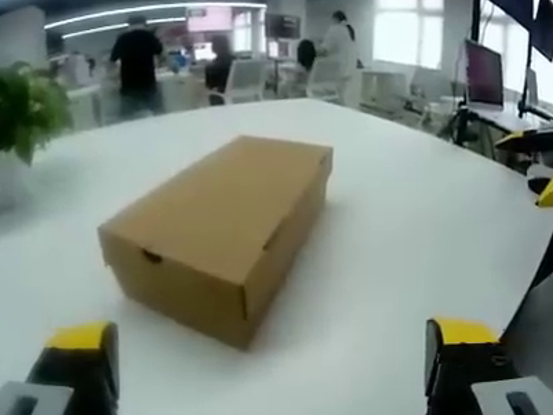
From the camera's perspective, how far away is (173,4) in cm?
428.7

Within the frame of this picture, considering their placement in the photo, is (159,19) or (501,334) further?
(159,19)

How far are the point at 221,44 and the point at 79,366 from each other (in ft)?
10.399

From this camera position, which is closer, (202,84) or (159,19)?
(202,84)

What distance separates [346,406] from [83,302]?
0.284 metres

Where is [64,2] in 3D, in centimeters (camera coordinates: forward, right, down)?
(326.3, -393.6, -375.5)

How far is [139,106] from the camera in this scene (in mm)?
2579

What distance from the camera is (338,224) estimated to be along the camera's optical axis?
41.1 centimetres

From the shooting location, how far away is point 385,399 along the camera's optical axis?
0.615 feet

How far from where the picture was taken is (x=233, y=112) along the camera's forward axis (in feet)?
3.398

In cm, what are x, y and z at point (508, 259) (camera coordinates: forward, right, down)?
(31.8, 33.4, 7.9)

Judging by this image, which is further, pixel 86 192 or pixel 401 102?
pixel 401 102

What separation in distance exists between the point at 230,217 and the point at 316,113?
0.869m

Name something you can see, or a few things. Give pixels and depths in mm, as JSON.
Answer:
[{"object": "plain brown cardboard shoe box", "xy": [218, 230], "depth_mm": 238}]

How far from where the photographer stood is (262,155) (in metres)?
0.392

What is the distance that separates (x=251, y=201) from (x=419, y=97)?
4.883 metres

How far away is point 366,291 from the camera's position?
0.974 feet

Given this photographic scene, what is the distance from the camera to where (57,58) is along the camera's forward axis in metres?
3.693
